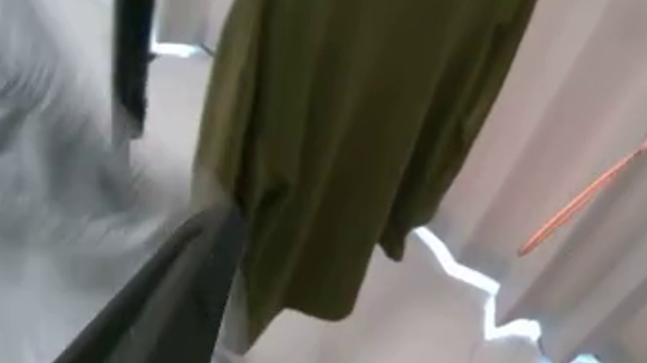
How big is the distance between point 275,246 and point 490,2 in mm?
306

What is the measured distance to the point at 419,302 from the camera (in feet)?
4.788

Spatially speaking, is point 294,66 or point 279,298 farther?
point 279,298

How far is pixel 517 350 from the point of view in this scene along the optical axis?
4.633 feet

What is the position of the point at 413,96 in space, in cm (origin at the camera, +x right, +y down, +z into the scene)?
(8.2, -7.6, 56.4)

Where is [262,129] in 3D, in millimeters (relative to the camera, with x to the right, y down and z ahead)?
(-48, -42, 533)

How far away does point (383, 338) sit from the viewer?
135.5 cm

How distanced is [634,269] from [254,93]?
97.0cm

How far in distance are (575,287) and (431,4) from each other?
3.170 ft

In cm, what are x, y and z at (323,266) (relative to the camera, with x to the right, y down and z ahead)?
(0.1, 9.0, 66.5)

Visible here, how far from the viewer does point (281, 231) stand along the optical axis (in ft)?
2.040

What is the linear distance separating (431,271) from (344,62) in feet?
3.575

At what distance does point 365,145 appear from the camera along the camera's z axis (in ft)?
1.935

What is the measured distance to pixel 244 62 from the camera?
0.485 meters

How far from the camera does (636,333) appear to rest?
3.974 ft

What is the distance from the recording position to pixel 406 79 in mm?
555

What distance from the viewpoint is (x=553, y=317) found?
1.343 meters

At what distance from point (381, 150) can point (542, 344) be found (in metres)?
0.998

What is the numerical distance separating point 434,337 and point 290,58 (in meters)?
1.029
